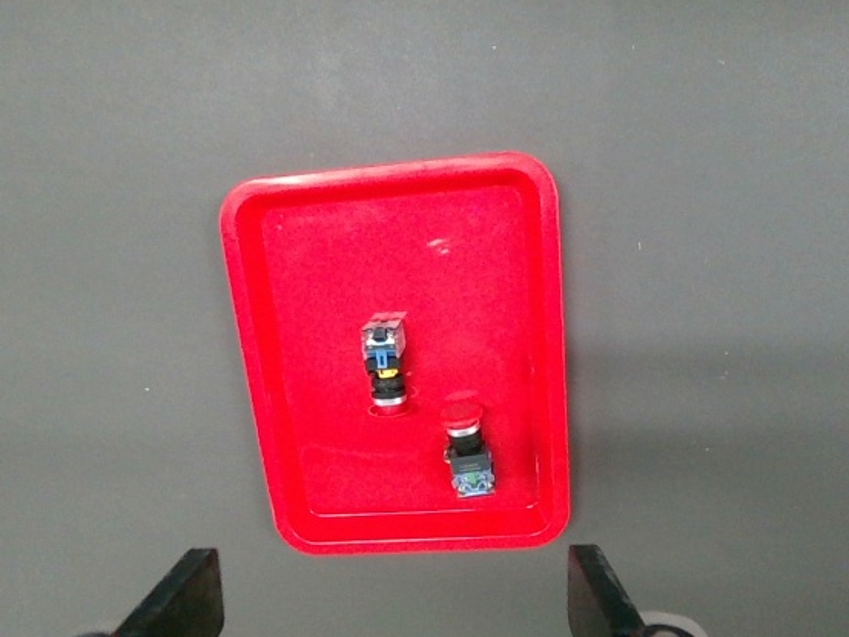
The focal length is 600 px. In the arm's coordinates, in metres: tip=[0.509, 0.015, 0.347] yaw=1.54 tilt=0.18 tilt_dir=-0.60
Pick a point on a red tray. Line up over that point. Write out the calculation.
Red tray: pixel (449, 243)
Where the gripper would land: (462, 336)
Error right in the picture ≈ -0.010 m
Error up in the picture ≈ 0.079 m
Picture right, in the arm's axes = (cos(yaw), sin(yaw)) = (cos(1.54), sin(1.54)) = (0.031, 1.000)
Picture up, in the arm's axes = (-sin(yaw), cos(yaw)) = (-1.000, 0.031)
Move = error right · picture right + error up · picture up = -0.010 · (0.031, 1.000) + 0.079 · (-1.000, 0.031) = (-0.079, -0.008) m
Goal = tip + move = (0.509, 0.015) + (-0.079, -0.008) = (0.430, 0.007) m
Distance to move = √((-0.079)² + (-0.008)²) = 0.079 m
Lined up before the move (within 0.02 m)? 0.079 ≥ 0.02, so no
